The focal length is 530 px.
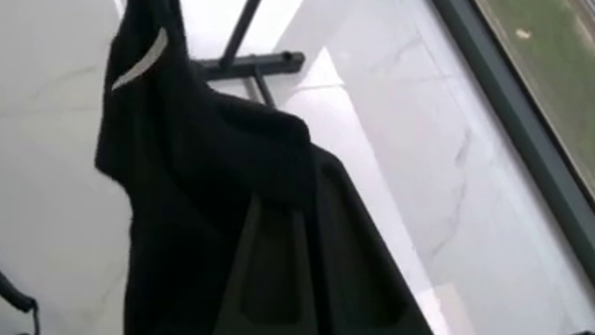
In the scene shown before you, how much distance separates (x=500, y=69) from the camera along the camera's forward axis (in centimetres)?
153.2

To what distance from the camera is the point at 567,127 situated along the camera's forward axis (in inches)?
55.05

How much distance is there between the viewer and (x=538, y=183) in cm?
146.0

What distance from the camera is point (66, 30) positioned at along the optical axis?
1.085 m

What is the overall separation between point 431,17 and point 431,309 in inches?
35.52

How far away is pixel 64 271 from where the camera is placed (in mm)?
862

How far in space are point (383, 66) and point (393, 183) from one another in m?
0.360

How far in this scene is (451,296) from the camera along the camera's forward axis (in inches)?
47.53

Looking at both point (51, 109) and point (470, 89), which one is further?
point (470, 89)

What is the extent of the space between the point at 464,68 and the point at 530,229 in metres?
0.497

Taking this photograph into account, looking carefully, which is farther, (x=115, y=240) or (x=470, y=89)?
(x=470, y=89)

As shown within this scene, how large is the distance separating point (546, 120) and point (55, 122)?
1214 millimetres

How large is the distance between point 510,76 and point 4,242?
133.2 centimetres

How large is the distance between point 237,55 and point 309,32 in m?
0.246

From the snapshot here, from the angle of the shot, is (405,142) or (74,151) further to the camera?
(405,142)

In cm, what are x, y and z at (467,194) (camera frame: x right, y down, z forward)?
(42.8, 6.9, 137.3)

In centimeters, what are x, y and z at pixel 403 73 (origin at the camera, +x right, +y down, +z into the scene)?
(29.0, -25.9, 148.3)

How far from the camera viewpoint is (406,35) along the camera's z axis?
156.6cm

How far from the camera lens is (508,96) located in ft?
4.929

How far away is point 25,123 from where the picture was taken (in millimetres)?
927

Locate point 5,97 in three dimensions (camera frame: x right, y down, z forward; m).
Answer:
(-0.535, -0.129, 0.930)
